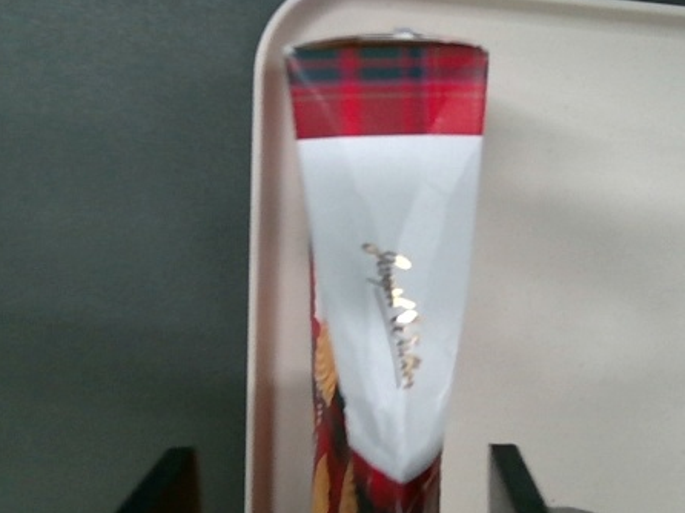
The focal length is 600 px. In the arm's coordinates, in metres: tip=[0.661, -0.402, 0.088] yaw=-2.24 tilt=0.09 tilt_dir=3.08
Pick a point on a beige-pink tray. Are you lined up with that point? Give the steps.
Beige-pink tray: at (655, 277)
Spot straight below the gripper: (337, 459)
Offset right in the image ≈ 0.128 m
Offset up in the image ≈ 0.028 m
Image right, in the arm's axes = (cos(yaw), sin(yaw)) = (cos(-2.24), sin(-2.24)) = (-0.620, -0.784)
Image up, in the arm's axes = (-sin(yaw), cos(yaw)) = (0.784, -0.620)
Move = offset right × image right + offset up × image up = 0.128 × (-0.620, -0.784) + 0.028 × (0.784, -0.620) = (-0.057, -0.118) m
New position = tip + move = (0.661, -0.402) + (-0.057, -0.118) = (0.604, -0.520) m
Distance to move = √((-0.057)² + (-0.118)²) = 0.131 m
Lined up (within 0.02 m)? 0.131 ≥ 0.02, so no
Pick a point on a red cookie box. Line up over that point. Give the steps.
Red cookie box: at (386, 277)
Spot straight below the gripper: (337, 459)
Offset right in the image ≈ 0.013 m
Offset up in the image ≈ 0.058 m
Image right, in the arm's axes = (cos(yaw), sin(yaw)) = (cos(-2.24), sin(-2.24)) = (-0.620, -0.784)
Image up, in the arm's axes = (-sin(yaw), cos(yaw)) = (0.784, -0.620)
Move = offset right × image right + offset up × image up = 0.013 × (-0.620, -0.784) + 0.058 × (0.784, -0.620) = (0.037, -0.046) m
New position = tip + move = (0.661, -0.402) + (0.037, -0.046) = (0.698, -0.448) m
Distance to move = √(0.037² + (-0.046)²) = 0.059 m
Lined up already (within 0.02 m)? 0.059 ≥ 0.02, so no
